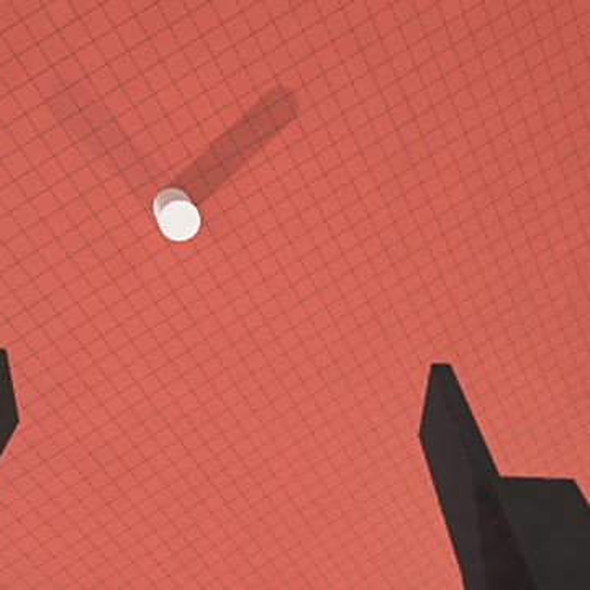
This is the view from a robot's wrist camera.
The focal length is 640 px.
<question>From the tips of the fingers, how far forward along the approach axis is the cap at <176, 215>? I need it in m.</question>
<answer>~0.118 meters</answer>
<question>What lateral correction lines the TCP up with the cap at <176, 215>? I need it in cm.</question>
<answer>2.6 centimeters left</answer>
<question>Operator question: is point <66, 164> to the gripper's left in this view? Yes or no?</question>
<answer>Yes</answer>
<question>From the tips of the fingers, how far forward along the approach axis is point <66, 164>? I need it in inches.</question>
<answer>~5.5 inches</answer>
